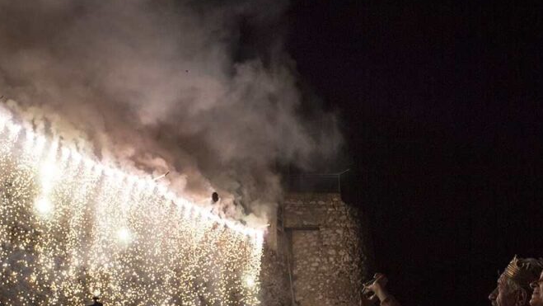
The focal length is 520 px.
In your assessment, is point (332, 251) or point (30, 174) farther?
point (332, 251)

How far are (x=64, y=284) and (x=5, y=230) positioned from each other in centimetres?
136

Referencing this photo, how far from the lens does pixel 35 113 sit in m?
10.5

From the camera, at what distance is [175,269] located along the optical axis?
11.3m

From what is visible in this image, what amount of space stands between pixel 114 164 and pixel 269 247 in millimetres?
5087

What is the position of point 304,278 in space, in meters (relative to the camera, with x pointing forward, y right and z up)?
(14.17, 0.88, -3.41)

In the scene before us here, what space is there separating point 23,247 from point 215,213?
5.64 m

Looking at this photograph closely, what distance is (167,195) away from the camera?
12.3 m

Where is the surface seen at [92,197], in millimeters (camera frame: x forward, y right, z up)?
(10403, -3665, -912)

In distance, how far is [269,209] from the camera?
15.0 m

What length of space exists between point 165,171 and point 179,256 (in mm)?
2309

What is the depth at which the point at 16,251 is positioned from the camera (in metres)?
8.32

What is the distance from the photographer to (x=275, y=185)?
50.8ft

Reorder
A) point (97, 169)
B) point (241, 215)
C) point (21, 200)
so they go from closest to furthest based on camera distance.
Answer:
point (21, 200) → point (97, 169) → point (241, 215)

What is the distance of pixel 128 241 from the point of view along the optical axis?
10674 mm

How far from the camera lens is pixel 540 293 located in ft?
6.92

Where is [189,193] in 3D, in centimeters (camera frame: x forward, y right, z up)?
(1324, -211, -104)

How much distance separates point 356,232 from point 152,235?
618 centimetres

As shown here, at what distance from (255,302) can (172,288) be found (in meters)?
2.67

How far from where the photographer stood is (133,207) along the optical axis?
11.3m

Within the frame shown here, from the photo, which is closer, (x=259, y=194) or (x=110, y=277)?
(x=110, y=277)

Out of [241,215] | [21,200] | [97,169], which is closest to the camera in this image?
[21,200]
